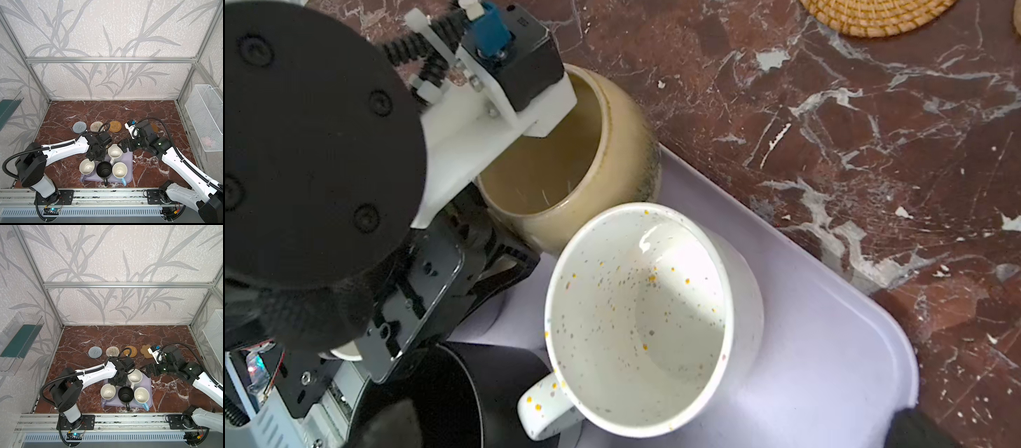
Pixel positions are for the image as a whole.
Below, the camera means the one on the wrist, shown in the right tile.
is it lined up with the beige-yellow cup at (608,163) within 0.5 inches or not
a. No
b. Yes
a
How far does the arm still need to advance before the fingertips are even with the beige-yellow cup at (608,163)?
a. 8.4 inches
b. 6.0 inches
b
